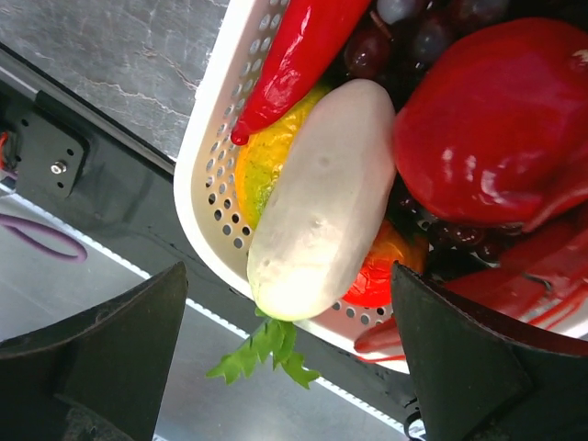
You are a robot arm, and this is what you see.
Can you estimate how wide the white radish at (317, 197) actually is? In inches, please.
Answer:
2.1 in.
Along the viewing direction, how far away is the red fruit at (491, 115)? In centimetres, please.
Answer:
11.2 cm.
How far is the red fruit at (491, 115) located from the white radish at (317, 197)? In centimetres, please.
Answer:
7.2 cm.
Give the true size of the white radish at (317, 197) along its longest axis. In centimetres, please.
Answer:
12.3 cm.
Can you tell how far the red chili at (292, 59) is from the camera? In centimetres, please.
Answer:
15.0 cm.
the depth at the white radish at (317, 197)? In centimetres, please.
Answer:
15.6 cm.
